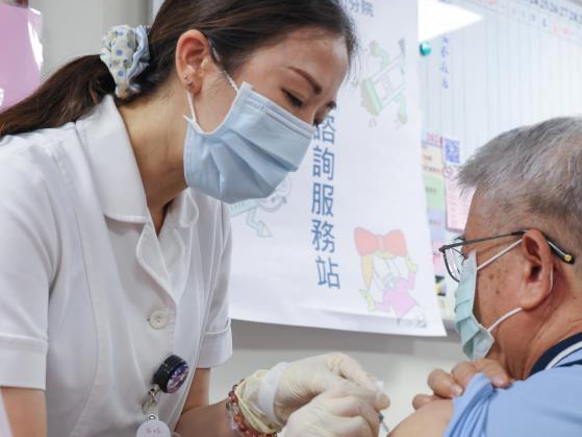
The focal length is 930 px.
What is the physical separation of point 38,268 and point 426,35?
1.80m

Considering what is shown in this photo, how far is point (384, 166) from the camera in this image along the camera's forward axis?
8.11 ft

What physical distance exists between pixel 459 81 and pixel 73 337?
71.7 inches

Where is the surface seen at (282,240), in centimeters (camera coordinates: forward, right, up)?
(221, -2, -5)

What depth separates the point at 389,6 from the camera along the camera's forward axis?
2563mm

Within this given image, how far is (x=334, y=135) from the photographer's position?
7.82ft

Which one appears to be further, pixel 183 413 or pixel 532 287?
pixel 183 413

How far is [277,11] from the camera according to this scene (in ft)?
4.37

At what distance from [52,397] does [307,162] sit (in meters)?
1.18

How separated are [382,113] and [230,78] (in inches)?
46.3

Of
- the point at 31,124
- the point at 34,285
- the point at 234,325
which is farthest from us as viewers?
the point at 234,325

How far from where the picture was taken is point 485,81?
2837mm

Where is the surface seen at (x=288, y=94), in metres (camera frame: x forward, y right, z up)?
(1.38, 0.00, 0.18)

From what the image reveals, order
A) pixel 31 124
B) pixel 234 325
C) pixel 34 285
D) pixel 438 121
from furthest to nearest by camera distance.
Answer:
pixel 438 121, pixel 234 325, pixel 31 124, pixel 34 285

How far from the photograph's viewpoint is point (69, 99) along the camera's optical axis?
1391 millimetres

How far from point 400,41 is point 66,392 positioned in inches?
64.1

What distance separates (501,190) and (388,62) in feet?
4.58

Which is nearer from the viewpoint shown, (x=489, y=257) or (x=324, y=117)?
(x=489, y=257)

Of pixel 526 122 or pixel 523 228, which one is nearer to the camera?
pixel 523 228

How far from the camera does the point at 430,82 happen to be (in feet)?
8.80

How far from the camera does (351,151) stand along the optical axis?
2.41m

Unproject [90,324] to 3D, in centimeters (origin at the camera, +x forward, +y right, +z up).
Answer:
(125, -26, -14)

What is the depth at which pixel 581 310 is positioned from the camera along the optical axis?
1.11m
